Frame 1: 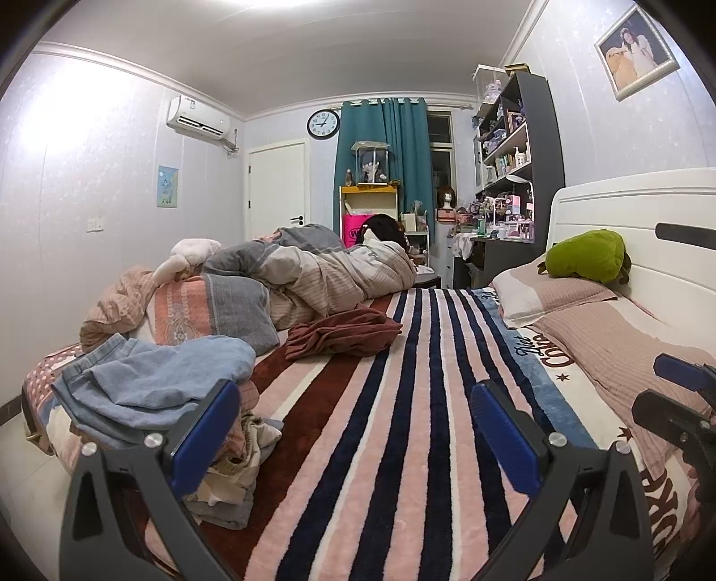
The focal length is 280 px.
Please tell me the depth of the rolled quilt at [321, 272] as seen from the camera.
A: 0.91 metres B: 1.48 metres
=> A: 0.91 metres
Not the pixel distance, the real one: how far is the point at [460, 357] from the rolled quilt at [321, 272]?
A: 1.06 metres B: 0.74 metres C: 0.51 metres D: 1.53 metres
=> C: 0.51 metres
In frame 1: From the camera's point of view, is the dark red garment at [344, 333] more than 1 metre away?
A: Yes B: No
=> B: No
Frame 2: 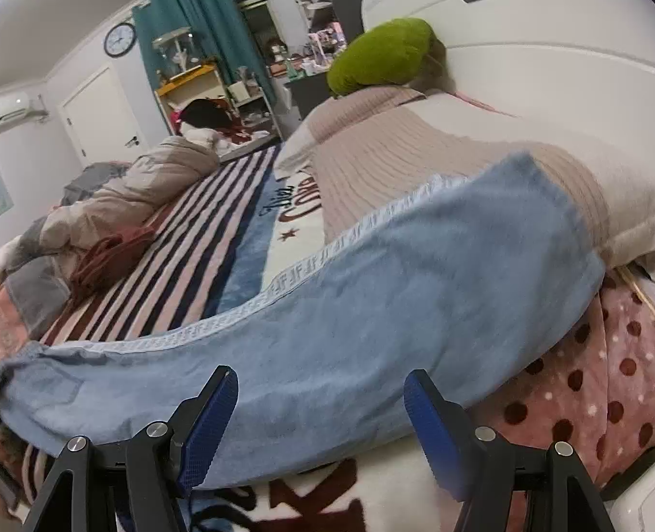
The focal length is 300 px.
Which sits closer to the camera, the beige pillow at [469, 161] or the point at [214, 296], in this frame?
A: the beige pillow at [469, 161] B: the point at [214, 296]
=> A: the beige pillow at [469, 161]
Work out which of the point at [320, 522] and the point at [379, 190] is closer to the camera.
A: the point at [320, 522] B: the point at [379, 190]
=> A: the point at [320, 522]
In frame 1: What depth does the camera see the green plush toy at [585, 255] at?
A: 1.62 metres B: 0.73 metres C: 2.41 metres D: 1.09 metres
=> B: 0.73 metres
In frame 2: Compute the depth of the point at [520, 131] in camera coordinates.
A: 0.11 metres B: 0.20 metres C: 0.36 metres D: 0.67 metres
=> C: 0.36 metres
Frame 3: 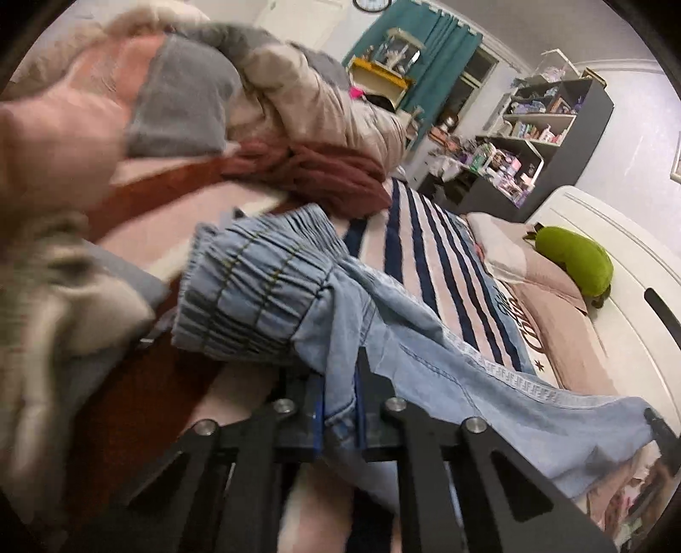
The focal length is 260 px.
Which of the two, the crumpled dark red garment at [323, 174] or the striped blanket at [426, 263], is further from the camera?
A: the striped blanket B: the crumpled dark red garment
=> A: the striped blanket
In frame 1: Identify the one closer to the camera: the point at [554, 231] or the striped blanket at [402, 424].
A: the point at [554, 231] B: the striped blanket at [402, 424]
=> B: the striped blanket at [402, 424]
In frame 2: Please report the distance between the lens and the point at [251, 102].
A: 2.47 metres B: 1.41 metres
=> A: 2.47 metres
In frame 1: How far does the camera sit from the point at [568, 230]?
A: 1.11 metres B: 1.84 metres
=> A: 1.11 metres
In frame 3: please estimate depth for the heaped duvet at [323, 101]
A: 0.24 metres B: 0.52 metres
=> B: 0.52 metres
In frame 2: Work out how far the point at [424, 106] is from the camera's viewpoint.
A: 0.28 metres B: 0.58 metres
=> B: 0.58 metres
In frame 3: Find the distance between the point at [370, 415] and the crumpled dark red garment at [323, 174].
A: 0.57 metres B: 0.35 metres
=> B: 0.35 metres
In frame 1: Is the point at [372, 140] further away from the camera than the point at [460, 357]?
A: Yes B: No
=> A: Yes
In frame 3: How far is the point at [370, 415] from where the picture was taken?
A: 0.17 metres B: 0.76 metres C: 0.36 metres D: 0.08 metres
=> D: 0.08 metres
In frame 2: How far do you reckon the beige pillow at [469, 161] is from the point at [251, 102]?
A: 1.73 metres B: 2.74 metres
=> B: 2.74 metres
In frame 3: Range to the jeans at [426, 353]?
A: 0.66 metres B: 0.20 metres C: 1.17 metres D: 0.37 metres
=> B: 0.20 metres
